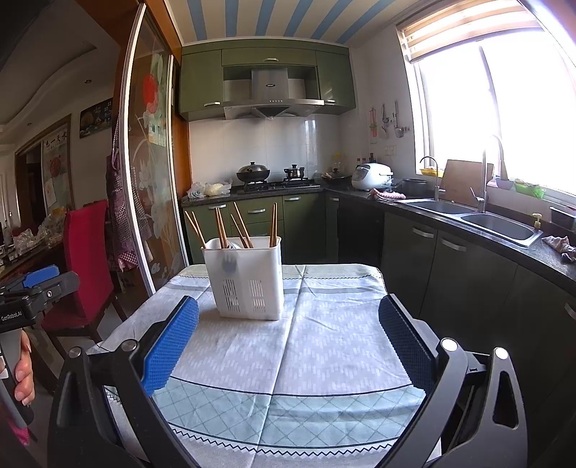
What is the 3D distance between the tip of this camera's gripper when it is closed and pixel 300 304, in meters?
0.359

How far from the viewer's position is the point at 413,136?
1407 millimetres

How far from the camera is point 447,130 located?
1.160 meters

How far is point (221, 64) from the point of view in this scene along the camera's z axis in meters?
1.558

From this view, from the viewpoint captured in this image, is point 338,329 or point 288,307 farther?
point 288,307

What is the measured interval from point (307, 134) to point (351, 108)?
0.588m

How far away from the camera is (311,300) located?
48.0cm

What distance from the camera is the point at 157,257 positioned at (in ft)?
3.844

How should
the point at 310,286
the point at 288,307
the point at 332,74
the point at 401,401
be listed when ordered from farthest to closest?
the point at 332,74 → the point at 310,286 → the point at 288,307 → the point at 401,401

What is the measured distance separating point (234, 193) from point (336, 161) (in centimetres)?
125.4

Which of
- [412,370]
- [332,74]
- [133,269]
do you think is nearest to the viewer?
[412,370]

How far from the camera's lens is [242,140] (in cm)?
219.6

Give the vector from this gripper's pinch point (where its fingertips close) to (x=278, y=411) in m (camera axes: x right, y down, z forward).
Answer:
(-0.012, 0.193, 0.098)

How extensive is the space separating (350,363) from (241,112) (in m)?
2.206

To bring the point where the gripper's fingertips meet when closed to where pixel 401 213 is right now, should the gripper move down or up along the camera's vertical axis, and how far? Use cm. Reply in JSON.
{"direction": "up", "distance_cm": 15.6}

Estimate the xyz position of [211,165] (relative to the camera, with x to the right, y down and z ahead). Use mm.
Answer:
(-798, -774, 2199)

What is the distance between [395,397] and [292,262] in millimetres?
1918

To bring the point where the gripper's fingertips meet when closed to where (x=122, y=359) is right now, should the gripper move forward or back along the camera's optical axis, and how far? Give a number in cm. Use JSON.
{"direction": "back", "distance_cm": 7.4}

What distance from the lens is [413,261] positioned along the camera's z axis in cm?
94.7

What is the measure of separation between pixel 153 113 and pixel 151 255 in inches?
36.72

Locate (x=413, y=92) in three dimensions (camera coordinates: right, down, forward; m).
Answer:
(1.025, -1.163, 1.276)

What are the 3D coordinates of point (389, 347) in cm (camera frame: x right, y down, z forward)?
(17.6, 18.8, 31.6)

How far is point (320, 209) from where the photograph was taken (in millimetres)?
2012

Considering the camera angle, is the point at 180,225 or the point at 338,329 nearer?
the point at 338,329

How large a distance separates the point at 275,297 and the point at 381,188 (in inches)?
58.58

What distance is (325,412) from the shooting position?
0.220 m

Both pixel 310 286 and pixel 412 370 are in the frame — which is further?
pixel 310 286
